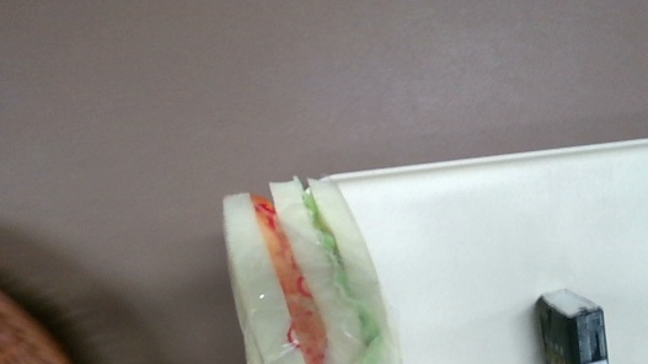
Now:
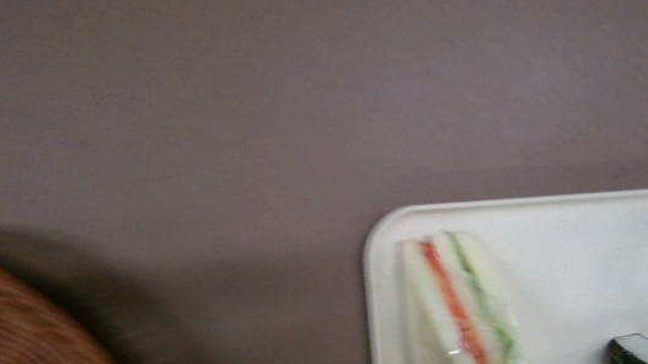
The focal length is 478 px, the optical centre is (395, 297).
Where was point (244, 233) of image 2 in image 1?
[174, 210]
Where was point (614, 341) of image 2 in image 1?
[541, 297]
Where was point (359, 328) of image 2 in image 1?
hidden
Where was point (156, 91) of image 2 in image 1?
[77, 77]
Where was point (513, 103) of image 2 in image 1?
[423, 72]
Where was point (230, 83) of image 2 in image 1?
[148, 65]
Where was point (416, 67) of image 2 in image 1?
[326, 41]
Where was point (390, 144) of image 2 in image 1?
[308, 117]
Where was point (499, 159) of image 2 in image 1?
[415, 126]
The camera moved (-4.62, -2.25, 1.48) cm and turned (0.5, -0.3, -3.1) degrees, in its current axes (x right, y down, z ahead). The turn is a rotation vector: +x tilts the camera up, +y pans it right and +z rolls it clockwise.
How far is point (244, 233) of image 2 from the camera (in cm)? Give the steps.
Match in image 1: (174, 210)
Lens distortion: small
Corrected for the turn = (174, 210) rotated by (-0.5, 0.3, 3.1) degrees = (182, 203)
Parallax in x = 182 - 244 = -62 px
Pixels from centre = 182 - 395 = -213 px
Depth = (focal length · move right - pixels from centre · move ahead) / parallax = (478 · (-4.62) - (-213) · 1.48) / (-62) = (-2208.36 - (-315.24)) / (-62) = -1893.12 / (-62) = 30.5 cm
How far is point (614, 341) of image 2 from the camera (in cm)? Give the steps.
Match in image 1: (541, 297)
Lens distortion: small
Corrected for the turn = (541, 297) rotated by (-0.5, 0.3, 3.1) degrees = (543, 309)
Parallax in x = 543 - 614 = -71 px
Pixels from centre = 543 - 395 = 148 px
Depth = (focal length · move right - pixels from centre · move ahead) / parallax = (478 · (-4.62) - 148 · 1.48) / (-71) = (-2208.36 - 219.04) / (-71) = -2427.4 / (-71) = 34.2 cm
